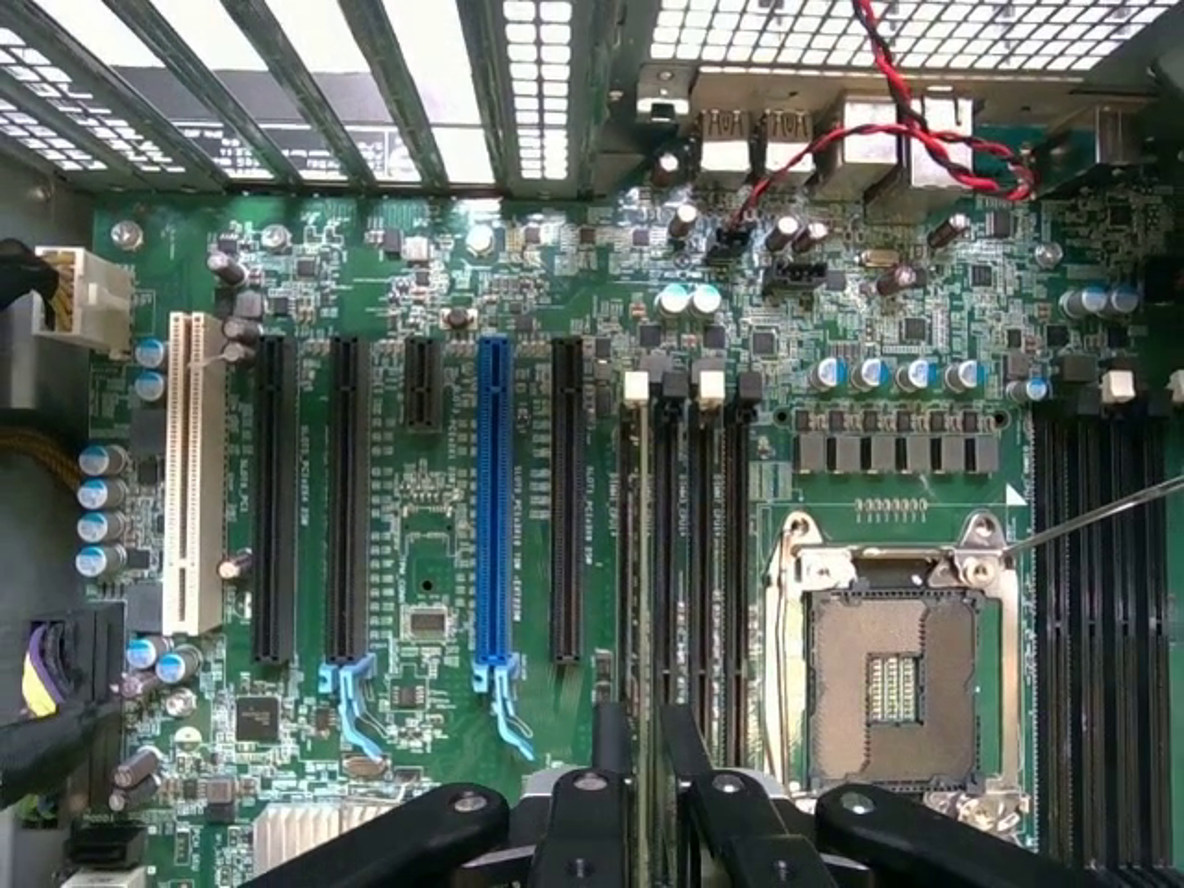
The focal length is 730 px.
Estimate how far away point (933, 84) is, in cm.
18.5
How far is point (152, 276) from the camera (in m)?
0.207
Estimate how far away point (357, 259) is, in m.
0.211
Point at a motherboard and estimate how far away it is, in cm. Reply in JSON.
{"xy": [478, 470], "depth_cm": 20.3}
